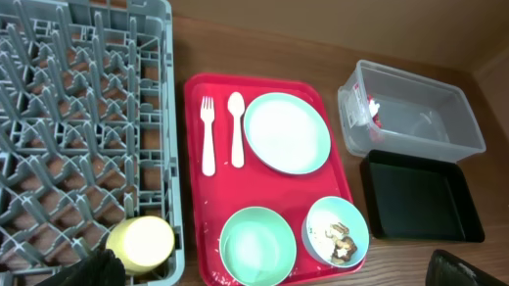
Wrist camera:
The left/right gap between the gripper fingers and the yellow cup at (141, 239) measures 0.152 m to the left.
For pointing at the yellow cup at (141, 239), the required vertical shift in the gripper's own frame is down.
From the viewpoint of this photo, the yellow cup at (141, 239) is 0.358 m away.
